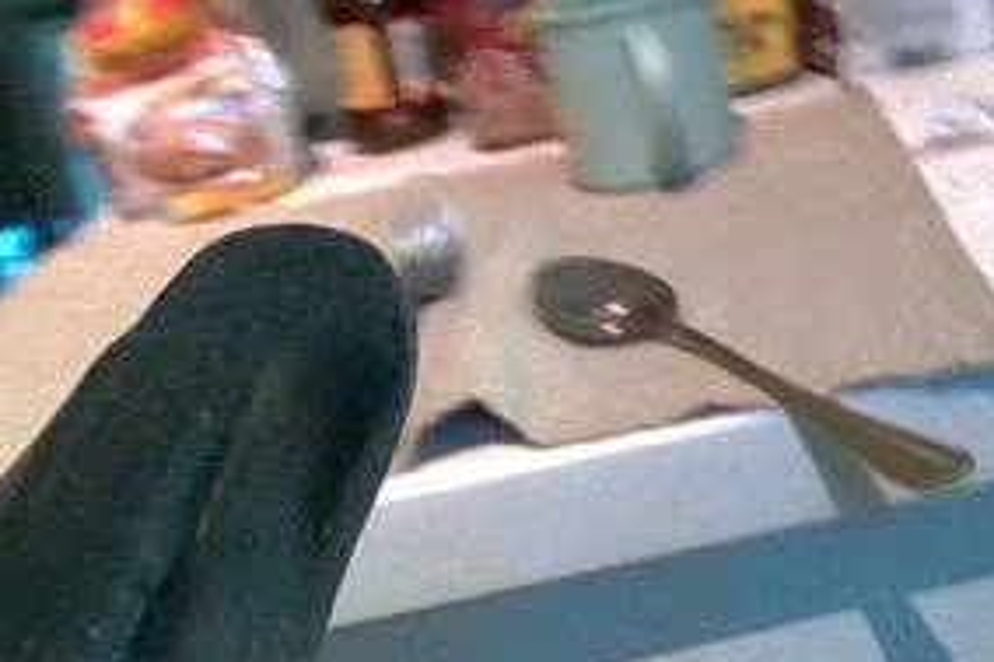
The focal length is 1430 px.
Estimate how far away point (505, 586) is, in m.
0.379
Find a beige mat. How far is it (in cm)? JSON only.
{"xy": [22, 341], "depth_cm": 57.8}
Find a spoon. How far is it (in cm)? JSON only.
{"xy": [722, 359], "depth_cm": 40.9}
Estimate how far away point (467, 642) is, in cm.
39.4
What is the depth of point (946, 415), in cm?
37.6
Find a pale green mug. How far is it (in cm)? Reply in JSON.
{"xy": [638, 71], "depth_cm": 57.9}
